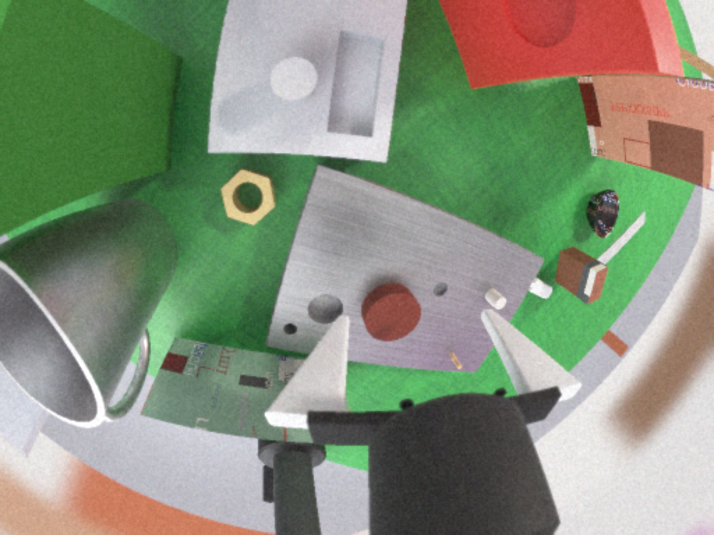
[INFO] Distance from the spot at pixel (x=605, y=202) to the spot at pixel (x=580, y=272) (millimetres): 105 mm
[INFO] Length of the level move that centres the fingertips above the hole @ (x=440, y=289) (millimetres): 40 mm
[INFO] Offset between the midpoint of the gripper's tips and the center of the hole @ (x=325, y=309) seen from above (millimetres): 54 mm
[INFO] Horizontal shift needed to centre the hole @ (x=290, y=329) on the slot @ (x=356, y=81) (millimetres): 168 mm
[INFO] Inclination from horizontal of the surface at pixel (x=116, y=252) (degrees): 86°
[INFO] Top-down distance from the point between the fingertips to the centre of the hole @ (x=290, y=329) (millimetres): 84 mm
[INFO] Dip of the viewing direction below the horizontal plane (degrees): 63°
